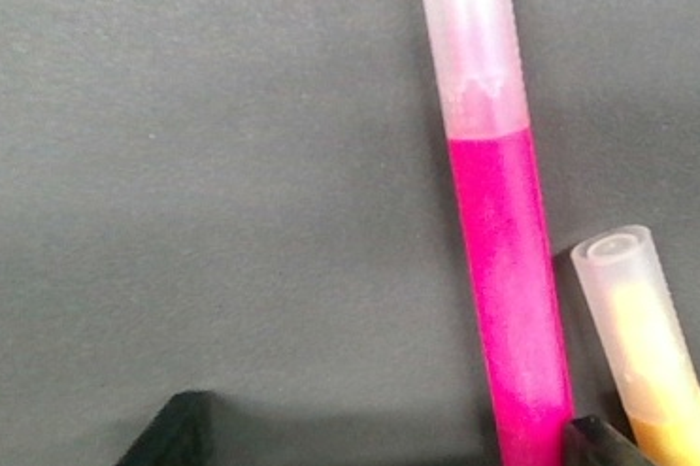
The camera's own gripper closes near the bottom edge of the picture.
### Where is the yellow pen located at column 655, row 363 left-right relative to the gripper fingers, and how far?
0.050 m right.

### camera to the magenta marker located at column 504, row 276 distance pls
Approximately 0.130 m.

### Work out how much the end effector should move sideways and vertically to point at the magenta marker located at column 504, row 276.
0.022 m right and 0.046 m up.

